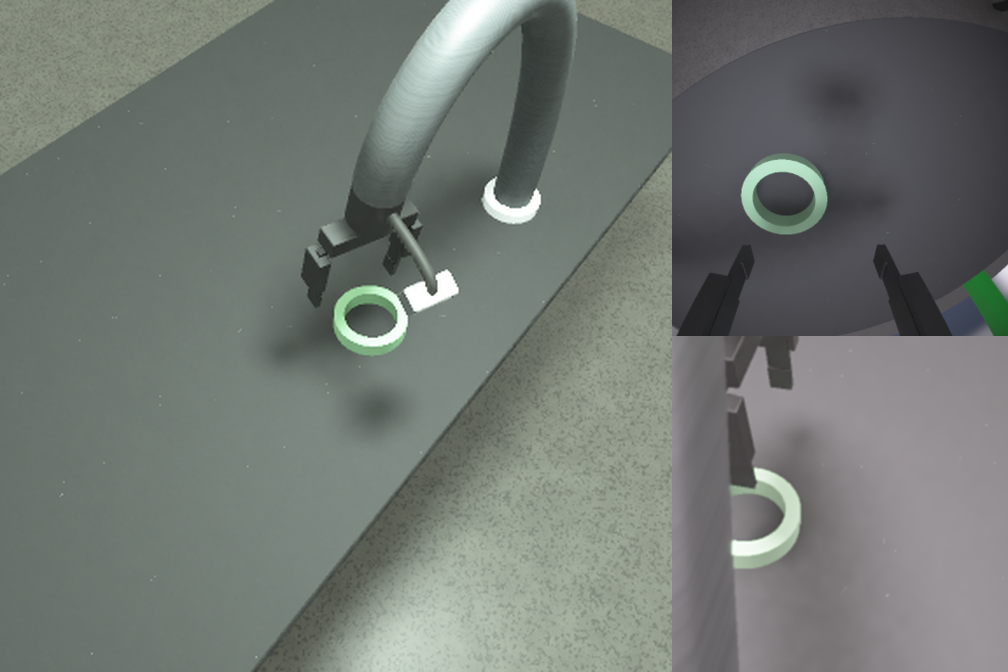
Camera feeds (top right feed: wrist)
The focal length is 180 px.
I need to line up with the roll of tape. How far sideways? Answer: Left by 46 millimetres
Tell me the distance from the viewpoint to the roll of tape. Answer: About 238 millimetres
